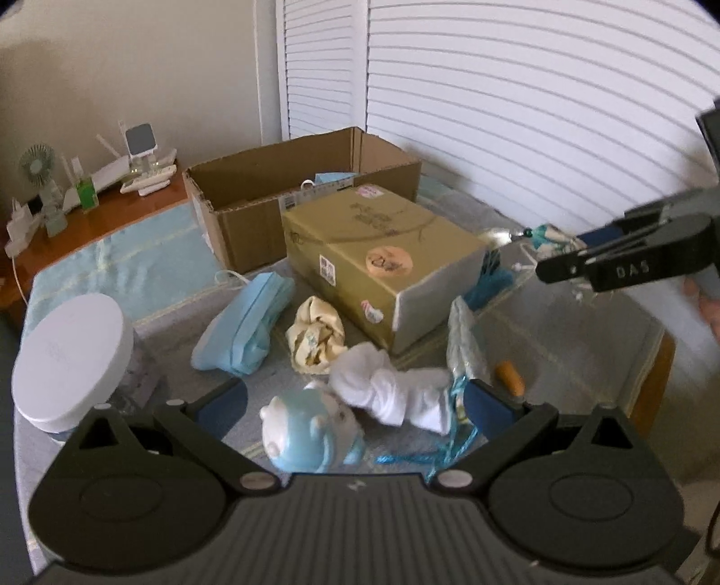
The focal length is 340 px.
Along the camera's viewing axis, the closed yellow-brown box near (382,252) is 8.5 inches out.
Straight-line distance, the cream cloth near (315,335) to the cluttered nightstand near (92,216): 26.2 inches.
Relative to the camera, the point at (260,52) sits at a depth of 29.1 inches.
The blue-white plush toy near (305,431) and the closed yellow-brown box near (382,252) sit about 4.8 inches from each other.
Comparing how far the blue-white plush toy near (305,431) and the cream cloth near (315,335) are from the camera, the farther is the cream cloth.
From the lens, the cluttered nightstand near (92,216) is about 21.3 inches away.
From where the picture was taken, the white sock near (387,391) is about 6.5 inches away.
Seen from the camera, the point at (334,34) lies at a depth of 21.3 inches.
